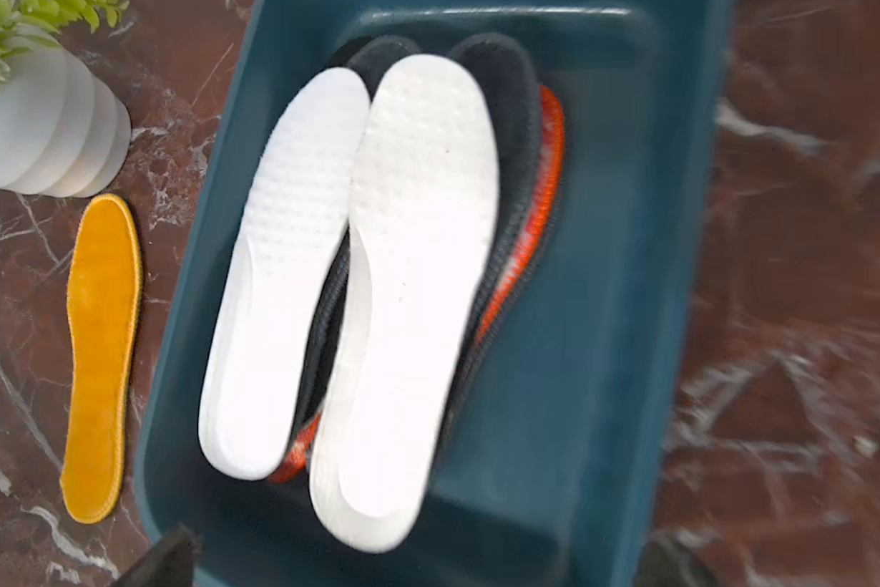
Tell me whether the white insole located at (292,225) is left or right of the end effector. Left.
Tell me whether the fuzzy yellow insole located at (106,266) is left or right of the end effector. Left.
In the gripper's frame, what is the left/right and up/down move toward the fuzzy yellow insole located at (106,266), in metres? Left by 0.25 m, down by 0.08 m.
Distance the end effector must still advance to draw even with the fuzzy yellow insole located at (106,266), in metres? 0.29 m.
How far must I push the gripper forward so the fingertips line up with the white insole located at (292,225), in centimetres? 20 cm.
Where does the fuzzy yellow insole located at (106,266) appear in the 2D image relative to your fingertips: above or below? Above.
